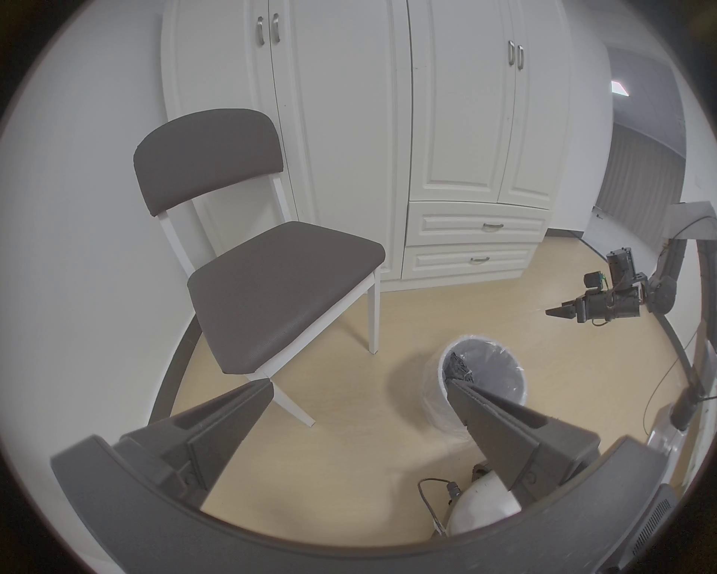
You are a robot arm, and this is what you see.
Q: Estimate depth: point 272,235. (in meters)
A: approximately 0.508 meters
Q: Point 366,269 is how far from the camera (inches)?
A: approximately 14.9 inches
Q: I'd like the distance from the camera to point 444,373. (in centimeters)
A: approximately 41.8 centimeters
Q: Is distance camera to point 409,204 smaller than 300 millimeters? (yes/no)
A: no
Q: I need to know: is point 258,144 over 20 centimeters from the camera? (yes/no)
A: yes
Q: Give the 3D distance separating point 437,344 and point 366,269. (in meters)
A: approximately 0.512 meters
